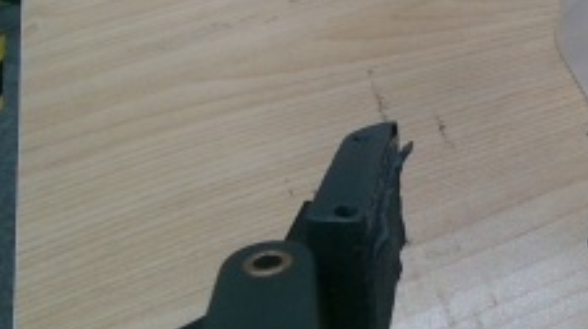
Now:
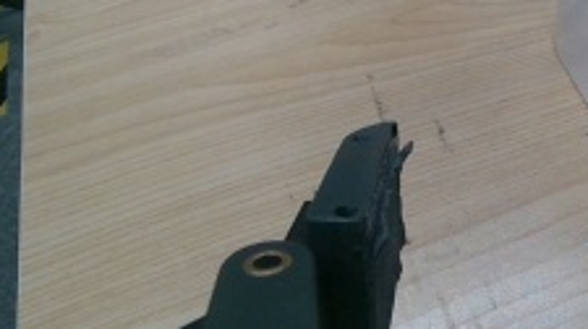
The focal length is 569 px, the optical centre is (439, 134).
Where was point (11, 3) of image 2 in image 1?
out of view
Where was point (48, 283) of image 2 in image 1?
[45, 278]
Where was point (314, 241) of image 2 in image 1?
on the gripper
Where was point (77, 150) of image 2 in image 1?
[74, 144]
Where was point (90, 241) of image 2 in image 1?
[87, 236]
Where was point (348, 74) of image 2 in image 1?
[349, 69]
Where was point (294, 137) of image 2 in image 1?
[293, 132]
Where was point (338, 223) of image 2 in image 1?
on the gripper
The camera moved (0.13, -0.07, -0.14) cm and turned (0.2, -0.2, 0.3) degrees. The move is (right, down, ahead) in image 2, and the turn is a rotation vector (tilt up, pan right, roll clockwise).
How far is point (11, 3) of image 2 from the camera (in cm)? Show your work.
Same point in image 1: out of view, so can't triangulate
Depth ≈ 107.7 cm
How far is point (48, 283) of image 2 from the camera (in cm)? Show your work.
Same point in image 1: (45, 278)
Lens distortion: small
With the camera's turn undone = (45, 278) rotated by (-0.2, 0.2, -0.3) degrees = (48, 282)
Shift in y = 282 - 283 = -1 px, too small to triangulate
Depth ≈ 21.0 cm
